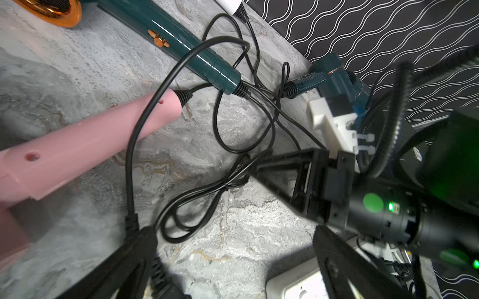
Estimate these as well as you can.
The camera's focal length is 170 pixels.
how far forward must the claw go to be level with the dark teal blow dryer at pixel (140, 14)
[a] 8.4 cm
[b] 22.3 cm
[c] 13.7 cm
c
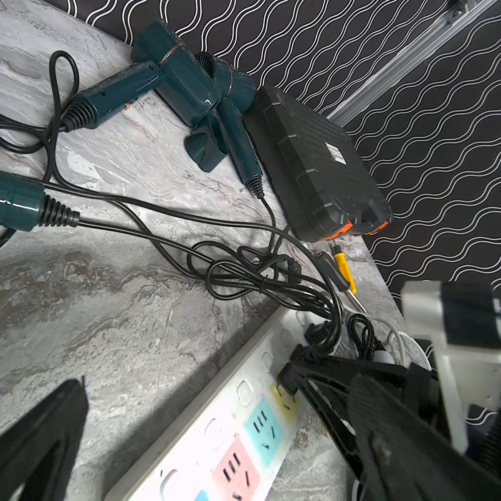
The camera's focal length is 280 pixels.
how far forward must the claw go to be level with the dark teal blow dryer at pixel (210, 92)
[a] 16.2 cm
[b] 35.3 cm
b
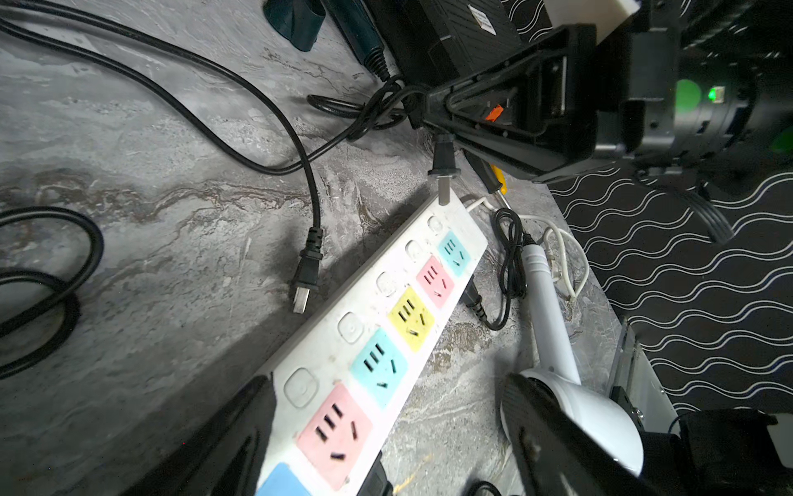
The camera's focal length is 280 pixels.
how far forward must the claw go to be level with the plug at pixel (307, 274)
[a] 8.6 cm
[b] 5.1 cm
a
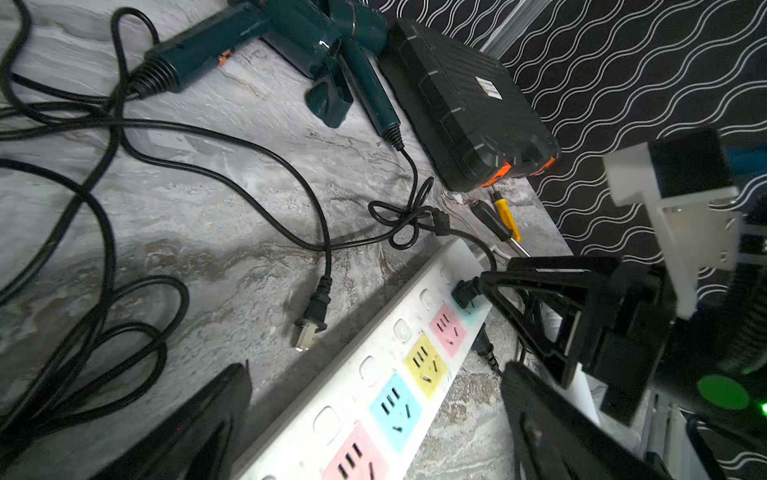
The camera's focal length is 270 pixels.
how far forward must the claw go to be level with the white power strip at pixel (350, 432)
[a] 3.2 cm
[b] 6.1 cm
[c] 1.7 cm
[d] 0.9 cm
a
